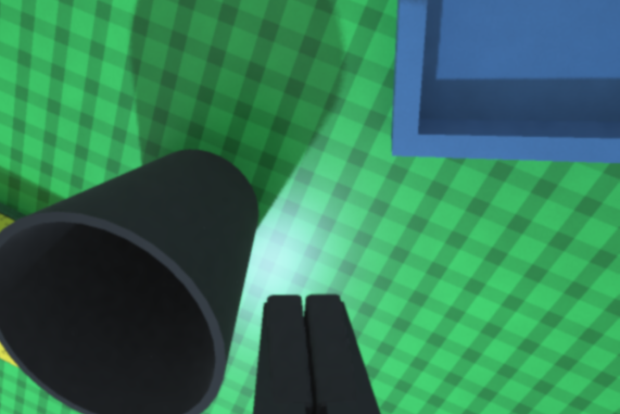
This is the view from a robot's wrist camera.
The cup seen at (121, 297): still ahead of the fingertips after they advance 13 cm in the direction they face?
no
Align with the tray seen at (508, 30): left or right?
right
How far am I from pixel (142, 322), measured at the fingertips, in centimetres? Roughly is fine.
11 cm
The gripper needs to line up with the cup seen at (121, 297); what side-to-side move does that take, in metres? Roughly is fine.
left 0.07 m
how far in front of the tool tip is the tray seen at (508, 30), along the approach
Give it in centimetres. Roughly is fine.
8 cm
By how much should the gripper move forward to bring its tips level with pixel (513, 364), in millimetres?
49 mm
